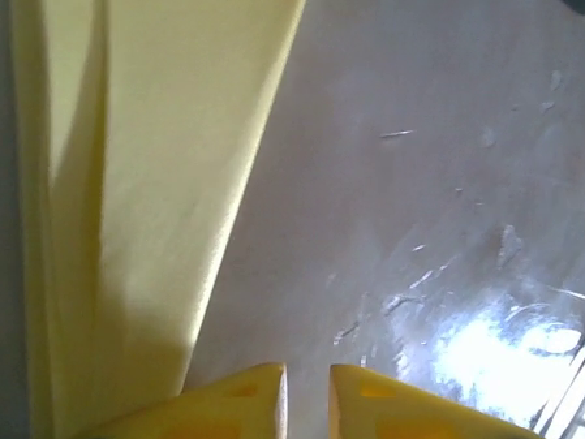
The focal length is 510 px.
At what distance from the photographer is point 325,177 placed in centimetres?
9.7

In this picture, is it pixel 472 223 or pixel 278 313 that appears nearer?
pixel 278 313

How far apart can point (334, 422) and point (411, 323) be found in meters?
0.049

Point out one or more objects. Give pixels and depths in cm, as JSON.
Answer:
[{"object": "long yellow paper", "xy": [158, 120], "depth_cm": 7.0}]

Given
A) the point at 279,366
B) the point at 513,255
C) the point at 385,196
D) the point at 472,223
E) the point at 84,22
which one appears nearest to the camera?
the point at 84,22

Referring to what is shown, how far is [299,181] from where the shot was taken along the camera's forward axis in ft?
0.304

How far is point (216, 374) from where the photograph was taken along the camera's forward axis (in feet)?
0.292

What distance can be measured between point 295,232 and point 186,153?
0.029 metres

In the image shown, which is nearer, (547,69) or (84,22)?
(84,22)

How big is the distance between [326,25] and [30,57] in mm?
50

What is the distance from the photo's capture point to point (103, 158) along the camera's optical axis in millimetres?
66

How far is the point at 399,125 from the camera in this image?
11.0 cm

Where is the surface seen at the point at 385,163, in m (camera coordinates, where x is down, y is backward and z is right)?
(-0.012, -0.110, 0.020)

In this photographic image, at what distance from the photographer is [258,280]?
91 millimetres

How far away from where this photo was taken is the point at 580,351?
0.256m

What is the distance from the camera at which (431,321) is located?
0.457 ft

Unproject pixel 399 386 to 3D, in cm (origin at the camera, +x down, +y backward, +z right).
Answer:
(2.6, -8.1, 1.7)
